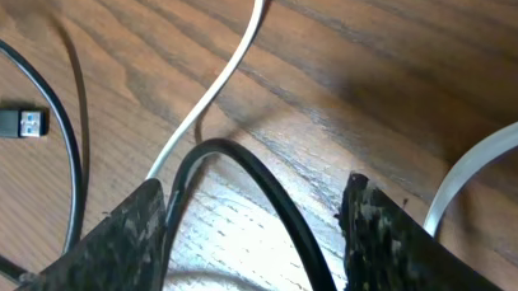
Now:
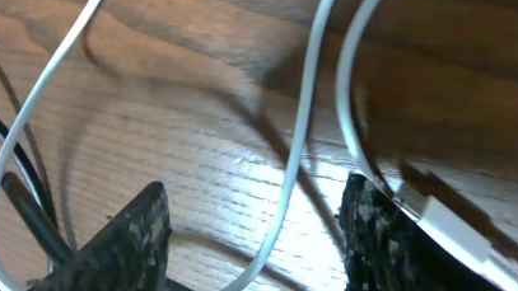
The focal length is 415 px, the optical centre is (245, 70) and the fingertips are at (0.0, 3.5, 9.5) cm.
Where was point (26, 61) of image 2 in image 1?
[113, 100]
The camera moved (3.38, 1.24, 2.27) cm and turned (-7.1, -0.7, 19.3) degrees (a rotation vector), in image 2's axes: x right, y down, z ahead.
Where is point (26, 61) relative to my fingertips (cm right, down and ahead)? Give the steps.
Match in image 1: (113, 100)
Lens distortion: small
With the camera's turn undone = (113, 100) rotated by (7.1, 0.7, -19.3) degrees = (128, 90)
Parallax in x = 128 - 26 = 102 px
Pixels from centre = 128 - 245 = -117 px
Depth = (focal length * move right - pixels from centre * move ahead) / parallax = (415 * 3.38 - (-117) * 2.27) / 102 = (1402.7 - (-265.59)) / 102 = 1668.29 / 102 = 16.4 cm
Right of the camera: about -8.8 cm
Down from the camera: about -0.4 cm
From the fingertips = (right, down, depth) - fingertips = (-8.8, -0.4, 16.4) - (0.0, 3.5, 9.5) = (-8.8, -3.9, 6.9) cm
Between the fingers? no
